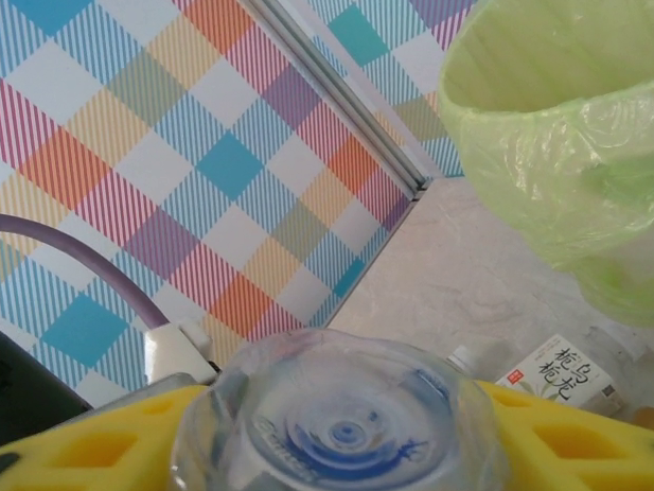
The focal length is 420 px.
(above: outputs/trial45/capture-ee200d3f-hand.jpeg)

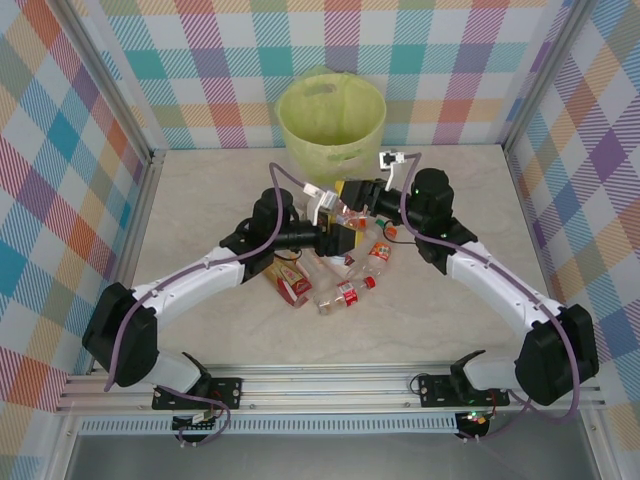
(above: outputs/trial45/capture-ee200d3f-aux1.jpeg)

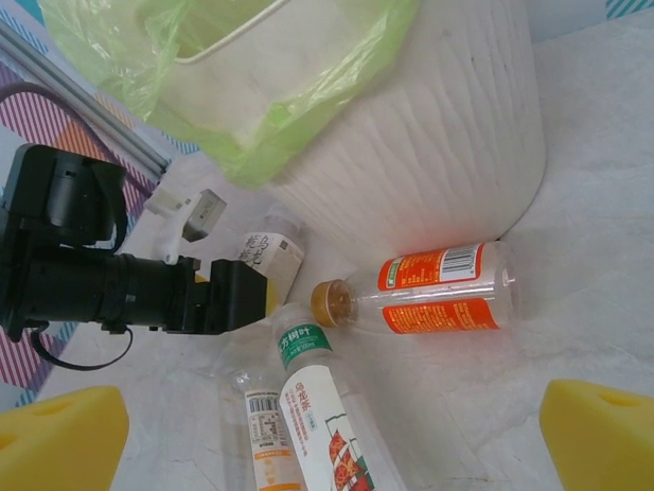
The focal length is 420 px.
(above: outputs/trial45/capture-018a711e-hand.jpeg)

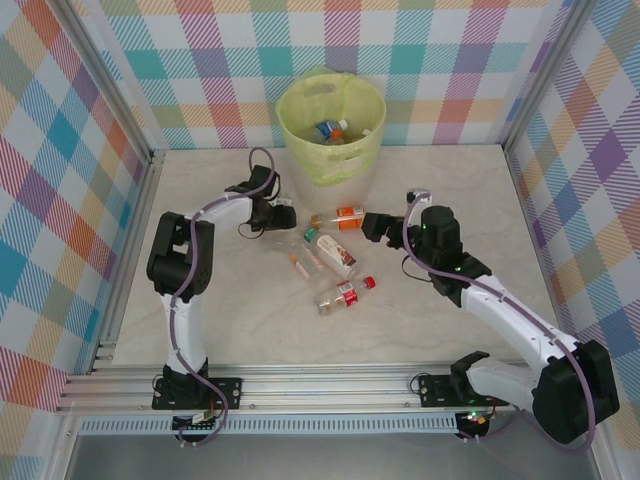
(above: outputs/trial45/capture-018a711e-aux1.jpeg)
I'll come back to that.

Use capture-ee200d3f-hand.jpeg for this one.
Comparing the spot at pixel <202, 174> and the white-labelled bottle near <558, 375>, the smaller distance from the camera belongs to the white-labelled bottle near <558, 375>.
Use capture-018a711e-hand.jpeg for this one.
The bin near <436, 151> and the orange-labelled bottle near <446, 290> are 0.088 metres apart.
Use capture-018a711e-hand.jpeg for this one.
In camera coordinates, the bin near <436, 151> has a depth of 0.250 metres.
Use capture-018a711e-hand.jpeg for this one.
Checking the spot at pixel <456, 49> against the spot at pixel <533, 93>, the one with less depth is the spot at pixel <456, 49>.
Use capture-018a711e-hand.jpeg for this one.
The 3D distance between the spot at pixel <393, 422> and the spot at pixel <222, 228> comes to 0.367 metres.
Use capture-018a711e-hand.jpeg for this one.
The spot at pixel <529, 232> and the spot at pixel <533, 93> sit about 0.103 metres from each other.
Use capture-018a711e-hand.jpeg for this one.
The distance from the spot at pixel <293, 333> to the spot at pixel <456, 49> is 0.230 metres.
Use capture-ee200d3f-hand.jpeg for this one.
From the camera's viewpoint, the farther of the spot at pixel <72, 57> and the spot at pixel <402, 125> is the spot at pixel <402, 125>.
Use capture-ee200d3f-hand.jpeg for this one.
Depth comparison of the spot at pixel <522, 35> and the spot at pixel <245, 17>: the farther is the spot at pixel <245, 17>.
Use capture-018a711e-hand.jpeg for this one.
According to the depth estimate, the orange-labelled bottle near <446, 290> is 0.269 metres from the camera.
